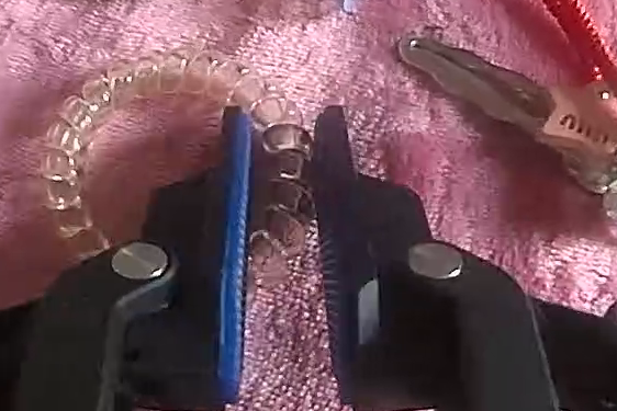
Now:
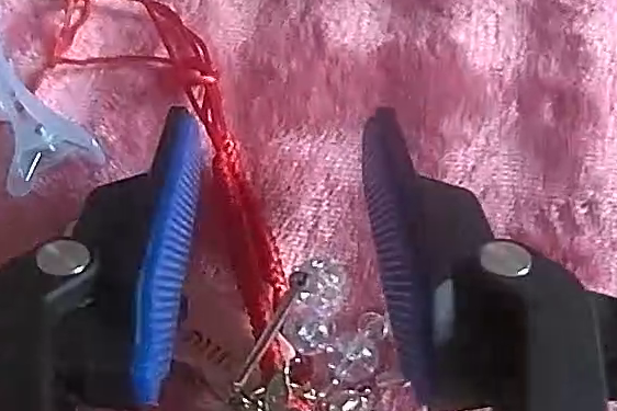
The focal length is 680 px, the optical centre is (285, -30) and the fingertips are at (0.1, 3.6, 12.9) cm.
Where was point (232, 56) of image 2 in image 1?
out of view
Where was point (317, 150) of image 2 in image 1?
out of view
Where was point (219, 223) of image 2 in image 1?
[544, 35]
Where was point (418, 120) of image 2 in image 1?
out of view
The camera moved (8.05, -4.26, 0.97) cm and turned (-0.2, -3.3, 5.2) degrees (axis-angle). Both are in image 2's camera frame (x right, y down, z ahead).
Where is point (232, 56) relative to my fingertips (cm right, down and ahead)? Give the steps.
Match in image 1: out of view, so can't triangulate
Estimated depth ≈ 16.0 cm
Right of the camera = (x - centre x) * depth / focal length = (232 - 285) * 16.0 / 680 = -1.2 cm
Down from the camera = (y - centre y) * depth / focal length = (56 - (-30)) * 16.0 / 680 = 2.0 cm
Offset = (right, down, depth) - fingertips = (-1.2, 2.0, 16.0) - (0.1, 3.6, 12.9) = (-1.3, -1.6, 3.1) cm
If I closed now, would that point be between the fingertips? no
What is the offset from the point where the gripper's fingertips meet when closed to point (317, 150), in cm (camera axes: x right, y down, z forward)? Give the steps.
Match in image 1: out of view, so can't triangulate
Estimated depth ≈ 14.0 cm
Right of the camera = (x - centre x) * depth / focal length = (317 - 285) * 14.0 / 680 = 0.7 cm
Down from the camera = (y - centre y) * depth / focal length = (150 - (-30)) * 14.0 / 680 = 3.7 cm
Offset = (right, down, depth) - fingertips = (0.7, 3.7, 14.0) - (0.1, 3.6, 12.9) = (0.6, 0.1, 1.1) cm
If I closed now, would that point be between the fingertips? maybe
